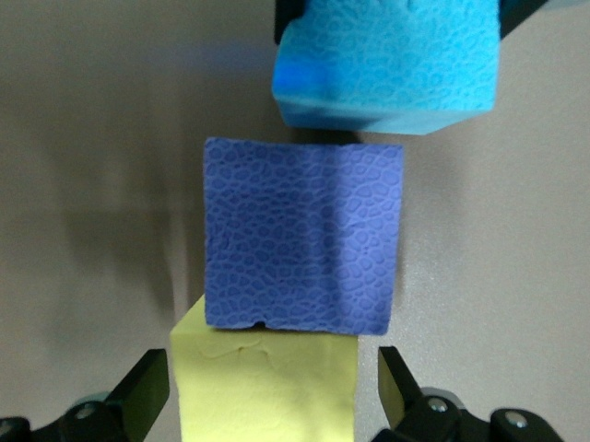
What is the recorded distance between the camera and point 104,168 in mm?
170

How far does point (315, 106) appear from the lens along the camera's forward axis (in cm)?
11.3

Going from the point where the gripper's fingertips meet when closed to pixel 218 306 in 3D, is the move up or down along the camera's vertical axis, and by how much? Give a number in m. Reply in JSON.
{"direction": "up", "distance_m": 0.033}

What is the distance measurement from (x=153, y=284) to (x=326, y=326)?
0.333 feet

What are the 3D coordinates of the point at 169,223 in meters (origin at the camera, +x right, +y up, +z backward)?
(-0.062, 0.000, -0.172)

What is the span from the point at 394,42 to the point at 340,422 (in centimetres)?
12.0

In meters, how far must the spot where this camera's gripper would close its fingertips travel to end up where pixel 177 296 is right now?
0.055

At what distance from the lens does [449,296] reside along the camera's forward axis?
0.561 ft

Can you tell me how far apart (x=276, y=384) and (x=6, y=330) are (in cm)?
15.5

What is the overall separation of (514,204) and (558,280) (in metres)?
0.043

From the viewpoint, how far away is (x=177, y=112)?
166 millimetres

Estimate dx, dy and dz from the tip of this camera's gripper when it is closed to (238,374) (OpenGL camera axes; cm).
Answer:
(-0.9, 0.9, 4.6)

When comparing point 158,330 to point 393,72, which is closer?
point 393,72

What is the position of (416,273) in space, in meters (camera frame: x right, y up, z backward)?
(0.057, -0.025, -0.170)

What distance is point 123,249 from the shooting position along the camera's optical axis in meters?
0.174

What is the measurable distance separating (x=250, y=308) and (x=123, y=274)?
0.094 m

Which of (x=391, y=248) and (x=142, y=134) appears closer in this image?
(x=391, y=248)

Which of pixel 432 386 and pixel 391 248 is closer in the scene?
pixel 391 248

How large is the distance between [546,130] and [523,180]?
0.024m

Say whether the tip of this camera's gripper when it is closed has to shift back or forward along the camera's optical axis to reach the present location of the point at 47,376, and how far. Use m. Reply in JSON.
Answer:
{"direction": "forward", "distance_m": 0.020}

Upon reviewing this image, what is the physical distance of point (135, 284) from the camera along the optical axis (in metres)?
0.176

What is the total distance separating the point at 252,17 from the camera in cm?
16.0

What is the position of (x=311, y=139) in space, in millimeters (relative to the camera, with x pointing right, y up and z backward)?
(6, 39, -166)

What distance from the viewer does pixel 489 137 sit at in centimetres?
16.2

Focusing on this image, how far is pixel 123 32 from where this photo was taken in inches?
6.39
